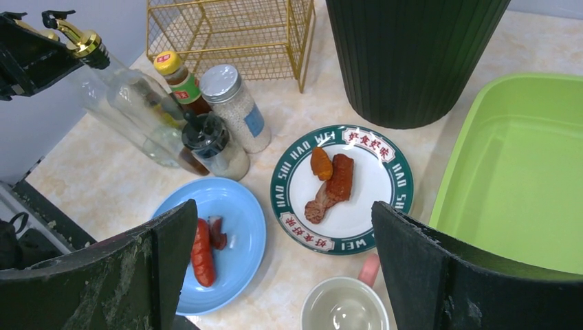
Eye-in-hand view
<question>To start with the leftmost of the two items in the image, which should the arm pick up, the silver-lidded jar at column 227, row 96 or the cup at column 343, row 304?</question>
<answer>the silver-lidded jar</answer>
<question>If the silver-lidded jar at column 227, row 96 slid into the cup at column 343, row 304, which way would the cup at column 343, row 304 get knocked from the camera's view, right or left?</question>
<answer>right</answer>
